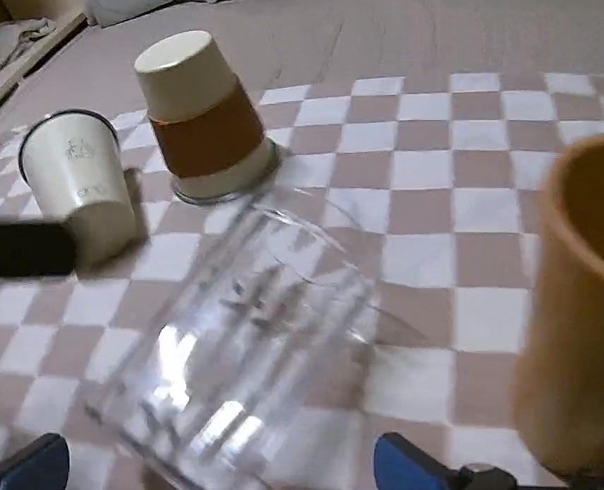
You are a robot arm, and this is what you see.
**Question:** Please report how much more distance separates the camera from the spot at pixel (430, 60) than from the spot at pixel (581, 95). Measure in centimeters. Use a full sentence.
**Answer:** Seen from the camera, the spot at pixel (430, 60) lies further off than the spot at pixel (581, 95) by about 24 cm.

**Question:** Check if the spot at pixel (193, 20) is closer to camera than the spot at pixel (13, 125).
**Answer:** No.

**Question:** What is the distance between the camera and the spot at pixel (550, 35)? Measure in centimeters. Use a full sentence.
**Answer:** The z-distance from the camera to the spot at pixel (550, 35) is 59 cm.

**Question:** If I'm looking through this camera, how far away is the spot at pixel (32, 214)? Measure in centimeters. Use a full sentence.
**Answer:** The spot at pixel (32, 214) lies at roughly 42 cm from the camera.

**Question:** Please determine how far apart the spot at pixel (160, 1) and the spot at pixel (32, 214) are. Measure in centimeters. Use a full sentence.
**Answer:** In the real scene, the spot at pixel (160, 1) and the spot at pixel (32, 214) are separated by 70 cm, point to point.

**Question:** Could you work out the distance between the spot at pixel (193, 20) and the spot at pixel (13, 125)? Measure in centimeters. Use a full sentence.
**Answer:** A string stretched from the spot at pixel (193, 20) to the spot at pixel (13, 125) would measure 37 cm.

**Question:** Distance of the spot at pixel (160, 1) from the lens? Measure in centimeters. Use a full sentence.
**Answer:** The camera is separated from the spot at pixel (160, 1) by 94 cm.

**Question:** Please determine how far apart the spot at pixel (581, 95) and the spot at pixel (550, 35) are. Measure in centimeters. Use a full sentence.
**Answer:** Between the spot at pixel (581, 95) and the spot at pixel (550, 35), the distance is 30 cm.

